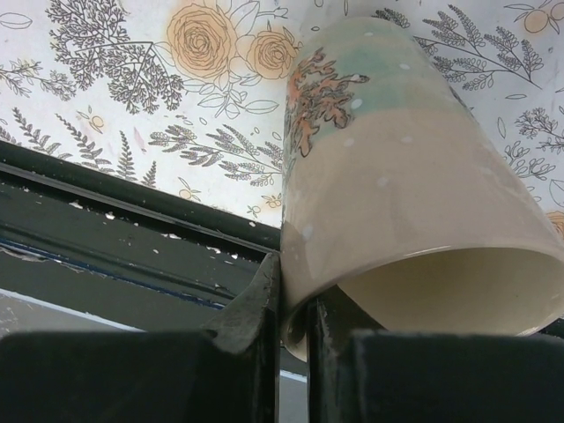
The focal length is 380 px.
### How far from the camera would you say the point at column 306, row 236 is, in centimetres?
10.9

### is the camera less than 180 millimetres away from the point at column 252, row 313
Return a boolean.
True

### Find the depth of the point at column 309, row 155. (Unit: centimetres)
12.9

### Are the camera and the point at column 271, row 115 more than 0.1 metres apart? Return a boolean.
True

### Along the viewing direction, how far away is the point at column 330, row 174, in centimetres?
11.6

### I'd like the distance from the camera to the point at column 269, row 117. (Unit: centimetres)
23.8

